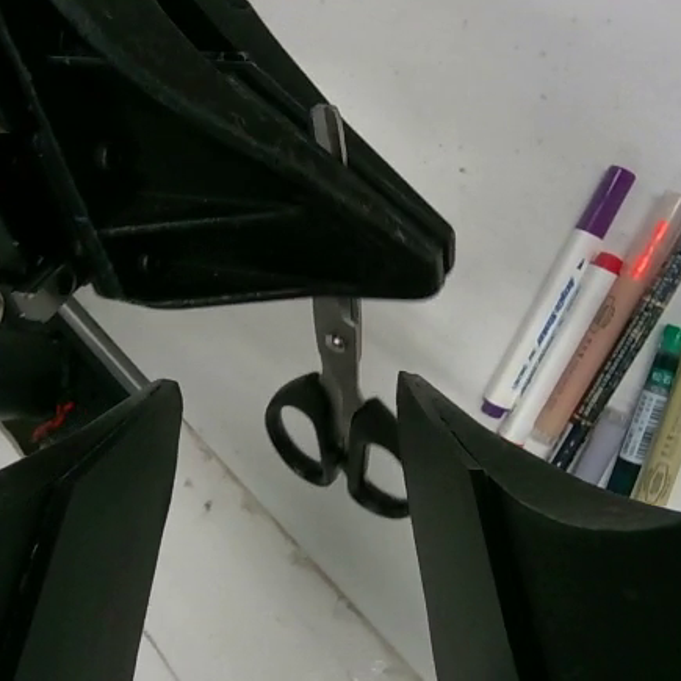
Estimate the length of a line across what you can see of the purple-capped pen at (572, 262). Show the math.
True size ≈ 12.1 cm
Edge pixels: (491, 415), (623, 168)
Size in the image = √((623 − 491)² + (415 − 168)²) = 280 px
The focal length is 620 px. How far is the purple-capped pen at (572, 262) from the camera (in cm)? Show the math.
Distance from the camera = focal length × true size / size in the image = 620 × 12.1 / 280 = 26.8 cm
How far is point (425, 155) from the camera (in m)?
0.314
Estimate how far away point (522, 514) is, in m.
0.069
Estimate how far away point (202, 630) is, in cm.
37.6
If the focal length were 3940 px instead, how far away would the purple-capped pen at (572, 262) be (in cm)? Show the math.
Distance from the camera = focal length × true size / size in the image = 3940 × 12.1 / 280 = 170.3 cm
